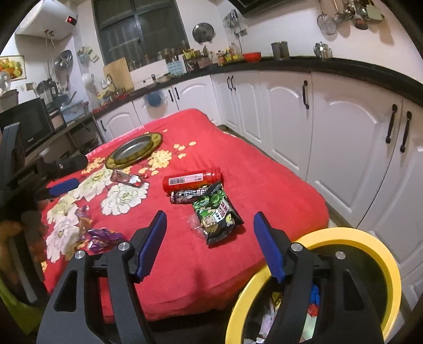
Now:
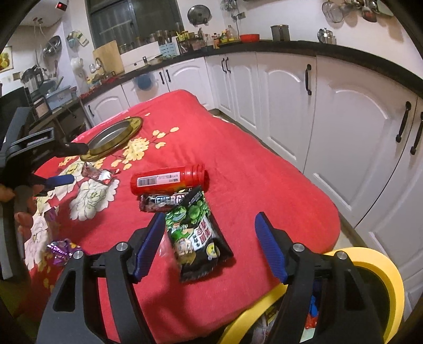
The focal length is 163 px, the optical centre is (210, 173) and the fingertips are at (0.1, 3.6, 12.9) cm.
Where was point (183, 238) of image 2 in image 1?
[208, 215]
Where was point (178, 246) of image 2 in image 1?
[205, 221]
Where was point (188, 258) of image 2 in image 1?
[212, 229]
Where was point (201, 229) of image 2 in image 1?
[221, 208]
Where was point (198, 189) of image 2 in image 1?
[218, 183]
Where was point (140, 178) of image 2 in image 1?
[171, 178]
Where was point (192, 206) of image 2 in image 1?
[214, 194]
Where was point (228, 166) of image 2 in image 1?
[238, 170]
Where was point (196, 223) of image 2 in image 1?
[217, 205]
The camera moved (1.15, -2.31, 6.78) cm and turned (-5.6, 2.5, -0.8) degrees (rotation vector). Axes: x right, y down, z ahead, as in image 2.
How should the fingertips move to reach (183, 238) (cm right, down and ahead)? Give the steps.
Match in image 1: (208, 215)
Lens distortion: small
Without the rotation = (208, 215) rotated by (5.6, -2.5, 0.8) degrees = (201, 198)
Shift in y = 198 - 238 = -40 px
Pixels from centre = 198 - 173 = 25 px
Depth = (focal length * move down - pixels from centre * move ahead) / shift = (163 * (-2.31) - 25 * 6.78) / (-40) = (-376.53 - 169.5) / (-40) = -546.03 / (-40) = 13.7 cm
Right of the camera: about -2.4 cm
Down from the camera: about 5.8 cm
From the fingertips = (right, down, depth) - fingertips = (-2.4, 5.8, 13.7) - (0.1, 3.6, 12.9) = (-2.5, 2.2, 0.8) cm
Between the fingers? no
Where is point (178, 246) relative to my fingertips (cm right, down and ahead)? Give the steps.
Match in image 1: (205, 221)
Lens distortion: too large to triangulate
Estimated depth: about 12.3 cm
Right of the camera: about -2.6 cm
Down from the camera: about 6.0 cm
From the fingertips = (right, down, depth) - fingertips = (-2.6, 6.0, 12.3) - (0.1, 3.6, 12.9) = (-2.7, 2.4, -0.6) cm
Between the fingers? no
